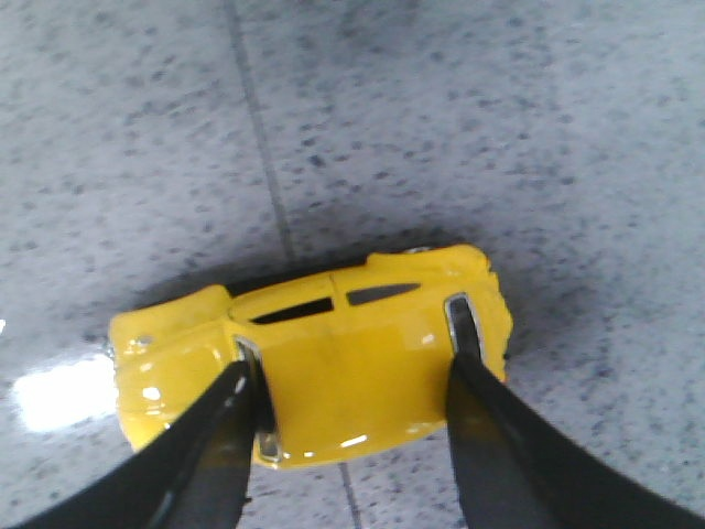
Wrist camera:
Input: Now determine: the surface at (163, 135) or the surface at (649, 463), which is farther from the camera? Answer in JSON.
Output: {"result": "surface at (649, 463)"}
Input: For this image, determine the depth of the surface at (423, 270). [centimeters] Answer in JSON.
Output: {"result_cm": 12.3}
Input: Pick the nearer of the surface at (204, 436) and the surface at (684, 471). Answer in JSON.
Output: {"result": "surface at (204, 436)"}
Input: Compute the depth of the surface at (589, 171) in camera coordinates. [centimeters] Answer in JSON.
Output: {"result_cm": 16.4}
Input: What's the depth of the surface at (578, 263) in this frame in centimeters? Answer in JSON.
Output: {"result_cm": 16.6}
